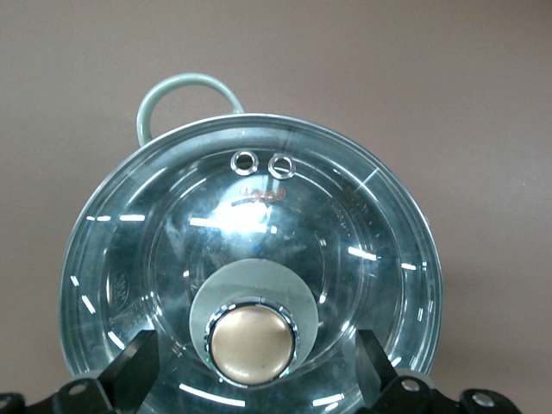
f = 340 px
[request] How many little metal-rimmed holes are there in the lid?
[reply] Two holes.
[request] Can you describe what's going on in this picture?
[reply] A round pot with a clear lid sits on a plain brownish surface, seen from above. The lid has a shiny beige knob and reflects bright lights, and a pale green loop handle sticks out behind it. Dark gripper fingers reach in from the bottom corners.
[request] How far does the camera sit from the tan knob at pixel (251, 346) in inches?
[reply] Roughly 6.0 inches
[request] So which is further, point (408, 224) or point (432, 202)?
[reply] Point (432, 202)
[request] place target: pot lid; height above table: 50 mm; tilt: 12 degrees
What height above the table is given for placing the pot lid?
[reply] The height given for the pot lid is 50 mm above the table.
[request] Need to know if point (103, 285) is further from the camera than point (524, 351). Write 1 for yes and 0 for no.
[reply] 0
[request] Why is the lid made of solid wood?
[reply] It isn't wood; the lid is see-through and looks like glass.
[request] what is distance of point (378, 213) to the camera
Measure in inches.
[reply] Roughly 8.4 inches
